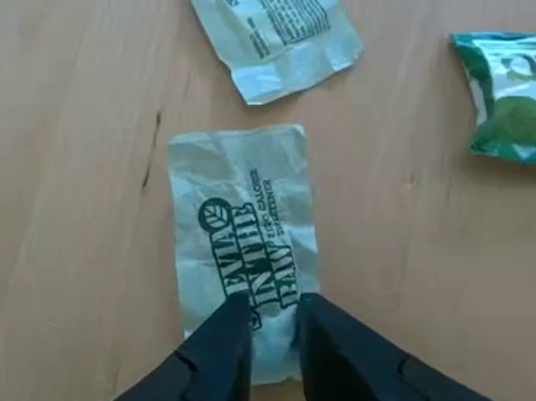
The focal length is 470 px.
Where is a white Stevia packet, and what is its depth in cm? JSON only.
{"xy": [240, 227], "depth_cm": 10.1}
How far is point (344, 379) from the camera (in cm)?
7.3
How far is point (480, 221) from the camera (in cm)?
10.8
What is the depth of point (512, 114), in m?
0.104
